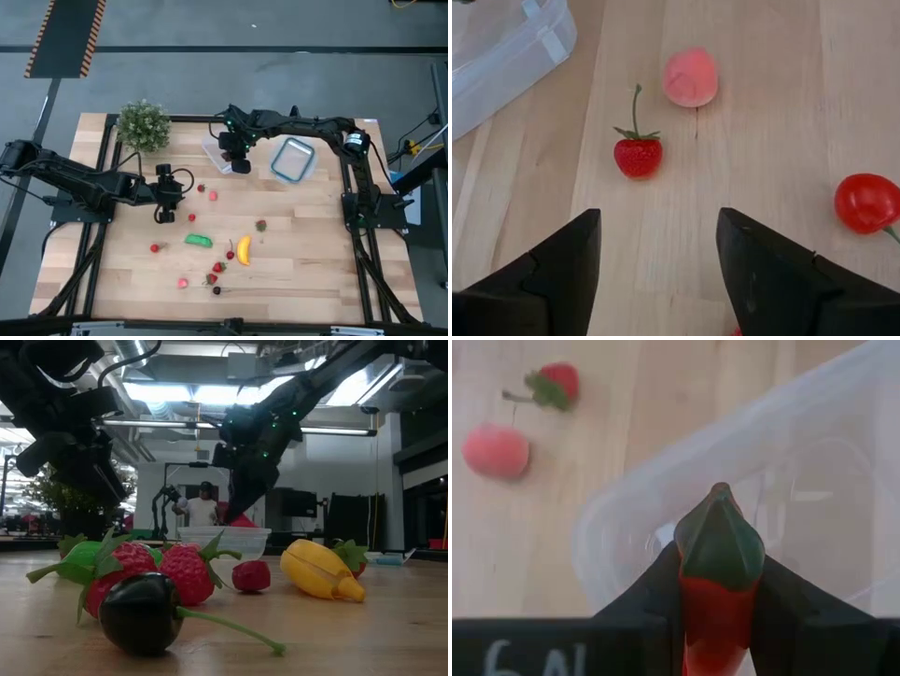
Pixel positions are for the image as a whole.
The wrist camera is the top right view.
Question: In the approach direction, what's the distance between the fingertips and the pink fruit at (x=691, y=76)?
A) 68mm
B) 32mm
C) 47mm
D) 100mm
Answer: D

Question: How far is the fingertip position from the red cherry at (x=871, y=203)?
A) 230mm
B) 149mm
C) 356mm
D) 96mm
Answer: D

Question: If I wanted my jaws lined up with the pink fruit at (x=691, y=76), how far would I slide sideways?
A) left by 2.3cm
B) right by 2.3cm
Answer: B

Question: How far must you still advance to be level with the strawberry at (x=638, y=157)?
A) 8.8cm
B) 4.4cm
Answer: A

